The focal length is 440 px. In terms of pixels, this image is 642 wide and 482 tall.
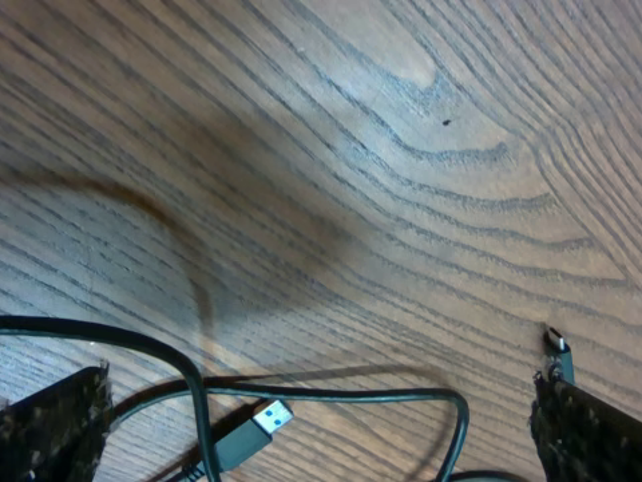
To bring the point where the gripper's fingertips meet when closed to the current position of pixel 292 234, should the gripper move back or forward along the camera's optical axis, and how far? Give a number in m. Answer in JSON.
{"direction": "forward", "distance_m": 0.056}

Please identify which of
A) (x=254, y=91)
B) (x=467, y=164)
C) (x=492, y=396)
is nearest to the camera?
(x=254, y=91)

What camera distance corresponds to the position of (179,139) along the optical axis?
133 mm

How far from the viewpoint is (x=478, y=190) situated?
15.9 cm

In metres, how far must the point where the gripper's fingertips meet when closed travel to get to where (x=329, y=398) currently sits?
0.09

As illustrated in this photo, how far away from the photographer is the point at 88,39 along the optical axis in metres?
0.12

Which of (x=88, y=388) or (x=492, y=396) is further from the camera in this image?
(x=492, y=396)

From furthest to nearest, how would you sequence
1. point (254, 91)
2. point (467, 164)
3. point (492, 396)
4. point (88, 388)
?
point (492, 396) > point (467, 164) > point (254, 91) > point (88, 388)

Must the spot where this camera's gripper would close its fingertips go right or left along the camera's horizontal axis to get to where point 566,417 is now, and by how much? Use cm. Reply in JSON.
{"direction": "right", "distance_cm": 4.7}

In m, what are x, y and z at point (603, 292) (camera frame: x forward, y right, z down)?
(0.189, 0.125, 0.023)

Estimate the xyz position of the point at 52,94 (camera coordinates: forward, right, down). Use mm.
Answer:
(123, -76, -41)

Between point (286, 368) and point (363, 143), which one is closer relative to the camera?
point (363, 143)

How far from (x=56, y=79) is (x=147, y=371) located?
0.10m

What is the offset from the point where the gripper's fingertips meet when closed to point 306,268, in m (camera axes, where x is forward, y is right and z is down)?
(0.062, -0.005, -0.024)

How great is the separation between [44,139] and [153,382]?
9.1 cm

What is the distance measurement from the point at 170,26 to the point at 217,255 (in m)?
0.07

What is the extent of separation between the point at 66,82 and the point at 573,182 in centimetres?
17.6

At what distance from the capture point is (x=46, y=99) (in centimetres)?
12.3

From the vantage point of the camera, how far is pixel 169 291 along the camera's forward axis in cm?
15.0

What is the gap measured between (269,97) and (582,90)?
11.2cm

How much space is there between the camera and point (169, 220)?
14.1 centimetres

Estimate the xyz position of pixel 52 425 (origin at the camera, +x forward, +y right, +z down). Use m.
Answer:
(0.076, -0.047, 0.032)

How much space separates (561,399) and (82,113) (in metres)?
0.14

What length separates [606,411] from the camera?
0.07 m

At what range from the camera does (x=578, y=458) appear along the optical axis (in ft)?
0.26

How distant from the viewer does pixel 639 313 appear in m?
0.20
